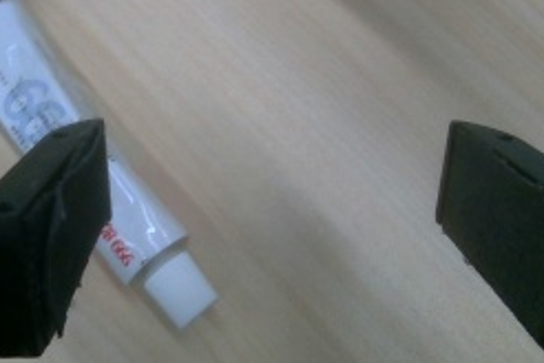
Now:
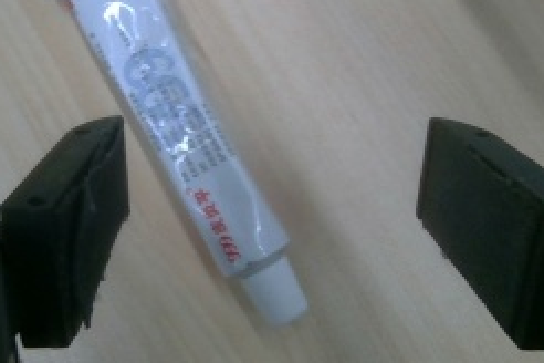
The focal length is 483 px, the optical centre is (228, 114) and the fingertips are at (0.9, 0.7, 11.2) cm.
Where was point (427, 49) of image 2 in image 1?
[301, 35]
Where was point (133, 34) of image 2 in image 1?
[9, 71]
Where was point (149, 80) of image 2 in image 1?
[27, 110]
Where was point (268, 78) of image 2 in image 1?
[151, 90]
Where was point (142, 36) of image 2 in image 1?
[17, 71]
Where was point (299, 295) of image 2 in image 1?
[206, 286]
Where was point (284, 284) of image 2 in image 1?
[187, 278]
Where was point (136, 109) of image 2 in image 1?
[18, 140]
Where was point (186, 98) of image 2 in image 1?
[63, 118]
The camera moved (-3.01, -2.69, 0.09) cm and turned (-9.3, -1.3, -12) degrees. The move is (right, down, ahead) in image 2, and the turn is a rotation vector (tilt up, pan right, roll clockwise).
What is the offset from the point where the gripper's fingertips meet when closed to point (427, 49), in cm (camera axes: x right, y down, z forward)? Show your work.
Match in image 1: (301, 35)
Lens distortion: small
Corrected for the turn = (301, 35) rotated by (9.3, 1.3, 12) degrees = (339, -29)
Parallax in x = 339 − 427 = -88 px
Pixels from centre = 339 − 228 = 111 px
Depth = (focal length × move right − pixels from centre × move ahead) / parallax = (483 × (-3.01) − 111 × 0.09) / (-88) = (-1453.83 − 9.99) / (-88) = -1463.82 / (-88) = 16.6 cm
Right of the camera = (x − centre x) × depth / focal length = (427 − 228) × 16.6 / 483 = 6.8 cm
Down from the camera = (y − centre y) × depth / focal length = (49 − 114) × 16.6 / 483 = -2.2 cm
Offset = (right, down, depth) − fingertips = (6.8, -2.2, 16.6) − (0.9, 0.7, 11.2) = (5.9, -2.9, 5.4) cm
Would closing now pinch that exact spot? no
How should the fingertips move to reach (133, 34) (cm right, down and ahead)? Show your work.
Match in image 1: (9, 71)
Lens distortion: small
Corrected for the turn = (9, 71) rotated by (9.3, 1.3, 12) degrees = (37, -54)
Parallax in x = 37 − 133 = -96 px
Pixels from centre = 37 − 228 = -191 px
Depth = (focal length × move right − pixels from centre × move ahead) / parallax = (483 × (-3.01) − (-191) × 0.09) / (-96) = (-1453.83 − (-17.19)) / (-96) = -1436.64 / (-96) = 15.0 cm
Right of the camera = (x − centre x) × depth / focal length = (133 − 228) × 15.0 / 483 = -3.0 cm
Down from the camera = (y − centre y) × depth / focal length = (34 − 114) × 15.0 / 483 = -2.5 cm
Offset = (right, down, depth) − fingertips = (-3.0, -2.5, 15.0) − (0.9, 0.7, 11.2) = (-3.9, -3.2, 3.8) cm
Would closing now pinch that exact spot? no
